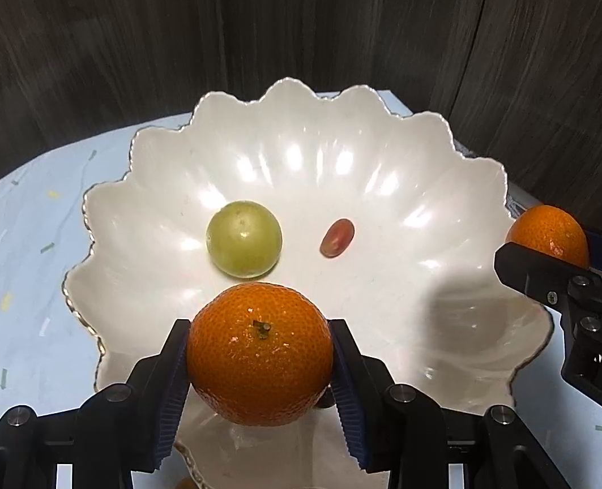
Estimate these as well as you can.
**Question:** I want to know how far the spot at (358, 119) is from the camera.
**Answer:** 266 mm

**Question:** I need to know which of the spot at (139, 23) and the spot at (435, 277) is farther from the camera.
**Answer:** the spot at (139, 23)

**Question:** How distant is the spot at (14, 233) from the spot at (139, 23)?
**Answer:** 320 mm

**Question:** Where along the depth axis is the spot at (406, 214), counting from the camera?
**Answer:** 262 mm

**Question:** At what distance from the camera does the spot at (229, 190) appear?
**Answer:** 263 mm

